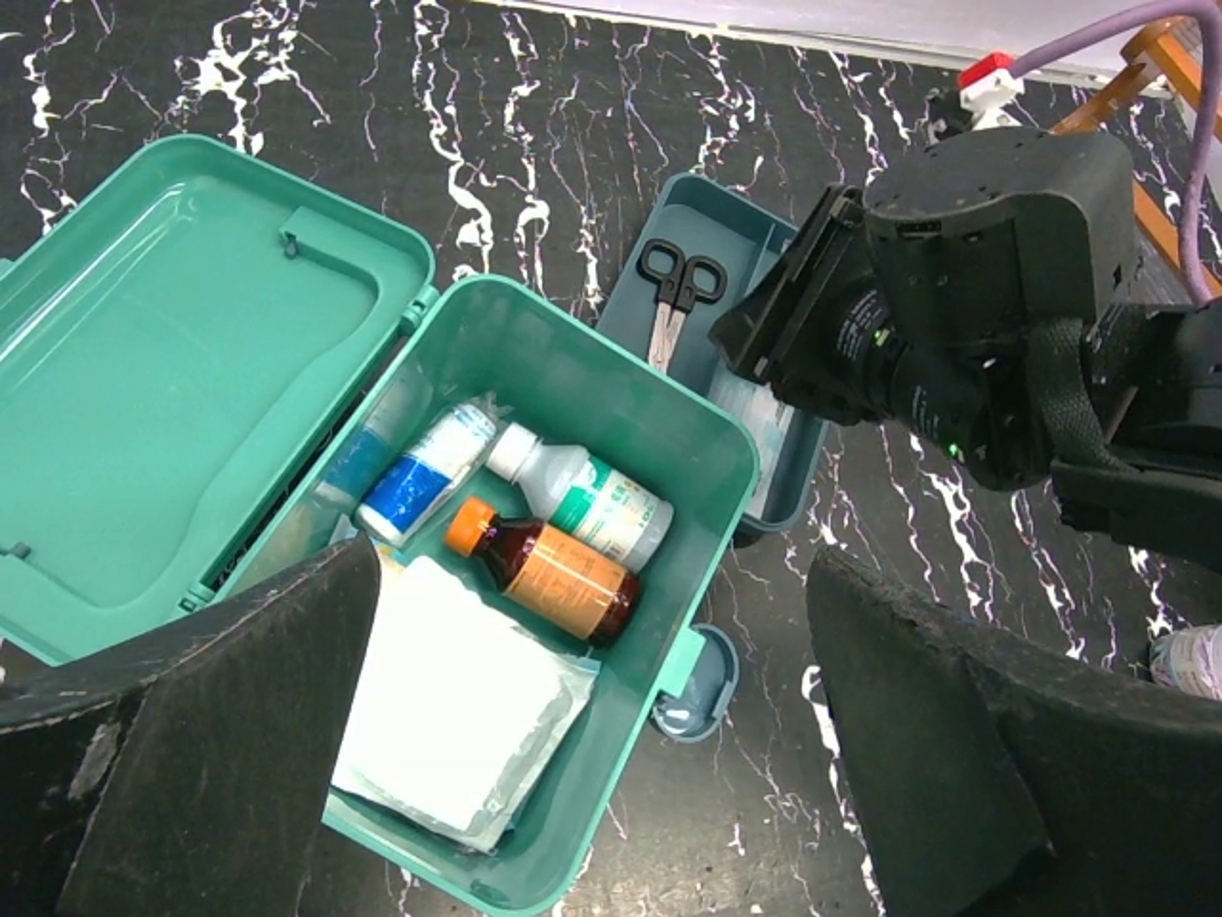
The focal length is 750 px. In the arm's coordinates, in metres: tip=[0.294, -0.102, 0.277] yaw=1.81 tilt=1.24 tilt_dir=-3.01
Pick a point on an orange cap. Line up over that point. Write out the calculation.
Orange cap: at (478, 514)
Going straight down, the gripper lands at: (468, 656)
Error right in the picture ~ 0.004 m
Error up in the picture ~ 0.072 m
Picture right, in the arm's axes = (cos(yaw), sin(yaw)) = (cos(1.81), sin(1.81)) = (-0.237, 0.972)
Picture up, in the arm's axes = (-sin(yaw), cos(yaw)) = (-0.972, -0.237)
Move = error right * picture right + error up * picture up = 0.004 * (-0.237, 0.972) + 0.072 * (-0.972, -0.237) = (-0.071, -0.013) m
New position = tip + move = (0.294, -0.102) + (-0.071, -0.013) = (0.223, -0.115) m
Length of the move = sqrt((-0.071)**2 + (-0.013)**2) = 0.072 m
Lined up before moving (within 0.02 m)? 0.072 >= 0.02, so no
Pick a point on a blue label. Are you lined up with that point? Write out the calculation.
Blue label: at (409, 488)
Going straight down, the gripper lands at: (468, 656)
Error right in the picture ~ -0.030 m
Error up in the picture ~ 0.084 m
Picture right, in the arm's axes = (cos(yaw), sin(yaw)) = (cos(1.81), sin(1.81)) = (-0.237, 0.972)
Picture up, in the arm's axes = (-sin(yaw), cos(yaw)) = (-0.972, -0.237)
Move = error right * picture right + error up * picture up = -0.030 * (-0.237, 0.972) + 0.084 * (-0.972, -0.237) = (-0.075, -0.049) m
New position = tip + move = (0.294, -0.102) + (-0.075, -0.049) = (0.219, -0.151) m
Length of the move = sqrt((-0.075)**2 + (-0.049)**2) = 0.090 m
Lined up (within 0.02 m)? 0.090 >= 0.02, so no
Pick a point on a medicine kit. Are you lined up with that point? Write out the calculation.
Medicine kit: at (222, 323)
Going straight down, the gripper lands at: (468, 656)
Error right in the picture ~ -0.122 m
Error up in the picture ~ 0.144 m
Picture right, in the arm's axes = (cos(yaw), sin(yaw)) = (cos(1.81), sin(1.81)) = (-0.237, 0.972)
Picture up, in the arm's axes = (-sin(yaw), cos(yaw)) = (-0.972, -0.237)
Move = error right * picture right + error up * picture up = -0.122 * (-0.237, 0.972) + 0.144 * (-0.972, -0.237) = (-0.111, -0.153) m
New position = tip + move = (0.294, -0.102) + (-0.111, -0.153) = (0.183, -0.255) m
Length of the move = sqrt((-0.111)**2 + (-0.153)**2) = 0.189 m
Lined up (within 0.02 m)? 0.189 >= 0.02, so no
